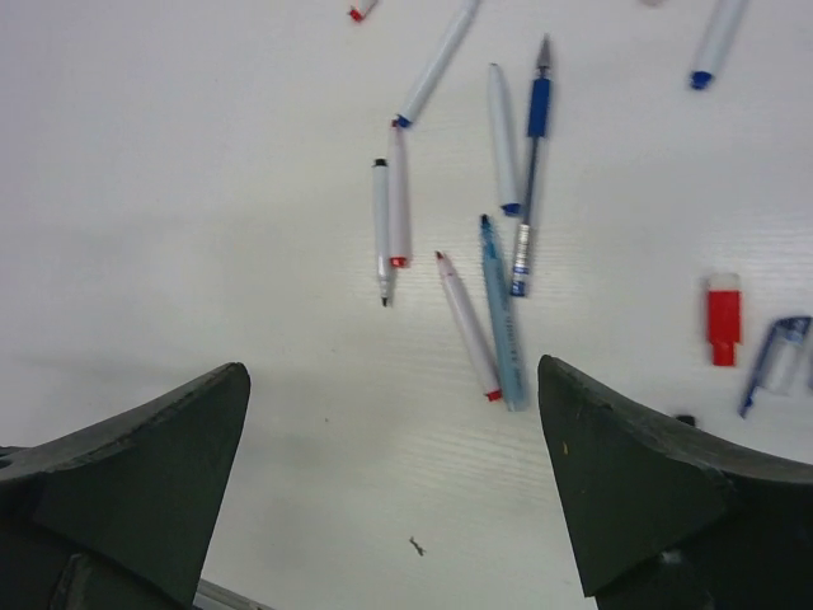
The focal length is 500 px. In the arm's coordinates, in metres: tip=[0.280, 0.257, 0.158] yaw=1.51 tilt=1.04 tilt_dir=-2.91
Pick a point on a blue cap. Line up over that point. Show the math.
Blue cap: at (701, 79)
Spot straight below the gripper: (508, 365)
Error right in the image ≈ 0.095 m
Error up in the image ≈ 0.130 m
Image right, in the arm's axes = (cos(yaw), sin(yaw)) = (cos(1.51), sin(1.51)) = (0.061, 0.998)
Image up, in the arm's axes = (-sin(yaw), cos(yaw)) = (-0.998, 0.061)
Move = error right · image right + error up · image up = 0.095 · (0.061, 0.998) + 0.130 · (-0.998, 0.061) = (-0.124, 0.103) m
New position = tip + move = (0.280, 0.257) + (-0.124, 0.103) = (0.156, 0.360) m
Length of the move = √((-0.124)² + 0.103²) = 0.161 m
Lined up already (within 0.02 m)? 0.161 ≥ 0.02, so no
